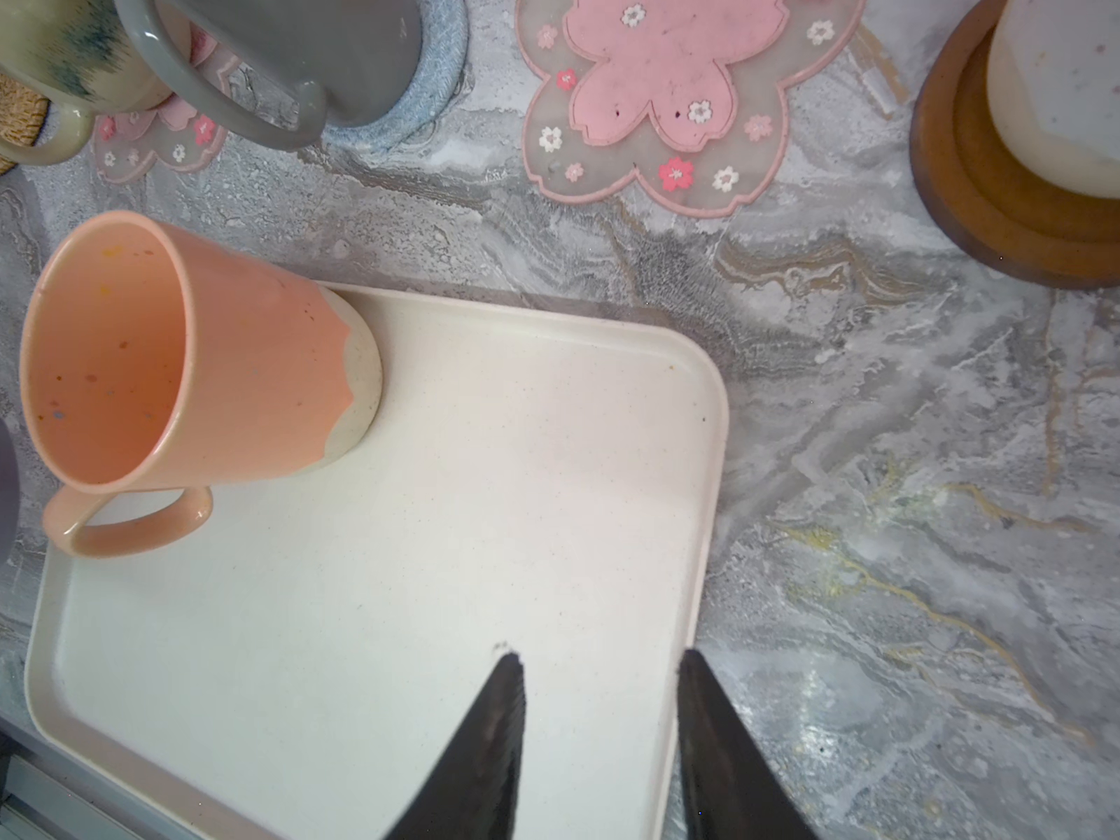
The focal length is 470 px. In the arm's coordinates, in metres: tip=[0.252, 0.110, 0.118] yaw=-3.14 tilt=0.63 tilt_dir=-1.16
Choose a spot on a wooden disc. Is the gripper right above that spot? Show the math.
Wooden disc: pixel (1058, 237)
Spot straight below the gripper: (663, 568)
Offset right in the picture ~ 0.137 m
Offset up in the picture ~ 0.112 m
Picture right, in the arm's axes = (cos(yaw), sin(yaw)) = (cos(-3.14), sin(-3.14)) = (-1.000, -0.002)
Picture up, in the arm's axes = (-sin(yaw), cos(yaw)) = (0.002, -1.000)
Move = offset right * picture right + offset up * picture up = 0.137 * (-1.000, -0.002) + 0.112 * (0.002, -1.000) = (-0.137, -0.112) m
New position = tip + move = (0.252, 0.110) + (-0.137, -0.112) = (0.115, -0.002) m
Distance to move = sqrt((-0.137)**2 + (-0.112)**2) = 0.177 m
Lined up (within 0.02 m)? 0.177 >= 0.02, so no
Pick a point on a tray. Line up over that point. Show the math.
Tray: pixel (260, 669)
Spot straight below the gripper: (663, 568)
Offset right in the picture ~ -0.215 m
Offset up in the picture ~ -0.062 m
Picture right, in the arm's axes = (cos(yaw), sin(yaw)) = (cos(-3.14), sin(-3.14)) = (-1.000, -0.002)
Picture up, in the arm's axes = (-sin(yaw), cos(yaw)) = (0.002, -1.000)
Move = offset right * picture right + offset up * picture up = -0.215 * (-1.000, -0.002) + (-0.062) * (0.002, -1.000) = (0.215, 0.062) m
New position = tip + move = (0.252, 0.110) + (0.215, 0.062) = (0.467, 0.172) m
Distance to move = sqrt(0.215**2 + 0.062**2) = 0.224 m
Already lined up (within 0.02 m)? 0.224 >= 0.02, so no
